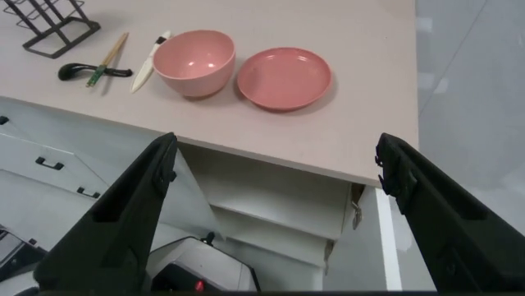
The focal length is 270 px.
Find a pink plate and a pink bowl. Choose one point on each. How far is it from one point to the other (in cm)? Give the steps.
Pink plate: at (285, 75), depth ≈ 50.0 cm
Pink bowl: at (194, 57), depth ≈ 51.5 cm
Gap across the image ≈ 17.8 cm
Depth gap = 51.5 - 50.0 = 1.5 cm
Total distance = √(gap across the image² + depth gap²) = √(17.8² + 1.5²) = 17.9 cm
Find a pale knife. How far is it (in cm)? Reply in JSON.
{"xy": [143, 75], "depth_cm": 53.4}
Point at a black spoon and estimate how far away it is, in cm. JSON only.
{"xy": [68, 70], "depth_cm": 54.7}
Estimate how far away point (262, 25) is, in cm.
60.5
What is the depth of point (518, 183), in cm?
103.7
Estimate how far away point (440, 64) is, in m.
0.767
